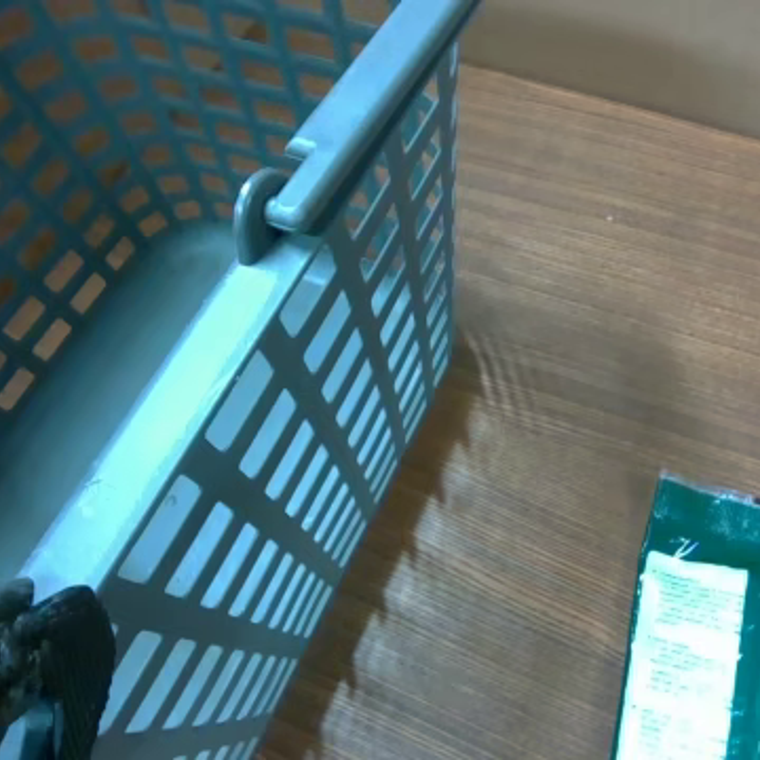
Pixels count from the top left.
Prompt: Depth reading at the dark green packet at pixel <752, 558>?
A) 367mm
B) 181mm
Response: A

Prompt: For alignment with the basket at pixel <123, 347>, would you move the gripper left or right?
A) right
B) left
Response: B

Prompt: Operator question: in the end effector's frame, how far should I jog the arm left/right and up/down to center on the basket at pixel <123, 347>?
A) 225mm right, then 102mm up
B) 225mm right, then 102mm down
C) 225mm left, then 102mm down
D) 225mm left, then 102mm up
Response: C

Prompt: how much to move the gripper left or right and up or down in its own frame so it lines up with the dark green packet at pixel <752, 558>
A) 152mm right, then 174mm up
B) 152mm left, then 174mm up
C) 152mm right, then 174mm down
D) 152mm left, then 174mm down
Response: C

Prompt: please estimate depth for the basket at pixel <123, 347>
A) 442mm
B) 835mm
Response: A

